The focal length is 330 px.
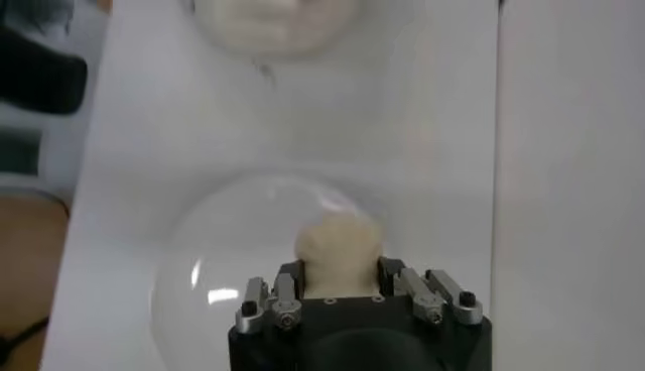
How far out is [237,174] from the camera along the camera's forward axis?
459 millimetres

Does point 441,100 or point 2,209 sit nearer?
point 441,100

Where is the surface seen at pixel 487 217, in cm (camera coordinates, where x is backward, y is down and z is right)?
(-54.1, 4.2, 26.5)

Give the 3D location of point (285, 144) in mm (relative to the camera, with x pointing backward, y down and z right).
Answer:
(-483, -68, -57)

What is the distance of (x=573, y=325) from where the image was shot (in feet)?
1.791

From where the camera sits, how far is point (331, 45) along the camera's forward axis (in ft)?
1.695

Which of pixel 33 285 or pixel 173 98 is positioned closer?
pixel 173 98

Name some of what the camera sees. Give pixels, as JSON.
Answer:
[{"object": "bun", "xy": [340, 252]}]

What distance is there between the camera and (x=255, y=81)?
1.587 feet

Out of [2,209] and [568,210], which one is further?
[2,209]

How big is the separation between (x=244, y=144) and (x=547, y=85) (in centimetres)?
53.3

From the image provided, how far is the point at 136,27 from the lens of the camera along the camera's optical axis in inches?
17.70

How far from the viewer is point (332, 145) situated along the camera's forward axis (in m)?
0.499

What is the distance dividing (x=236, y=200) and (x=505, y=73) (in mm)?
498

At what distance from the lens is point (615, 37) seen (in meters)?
0.625

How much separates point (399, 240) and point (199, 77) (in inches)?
14.78

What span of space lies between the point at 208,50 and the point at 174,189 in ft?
0.663

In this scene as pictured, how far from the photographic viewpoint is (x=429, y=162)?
20.89 inches
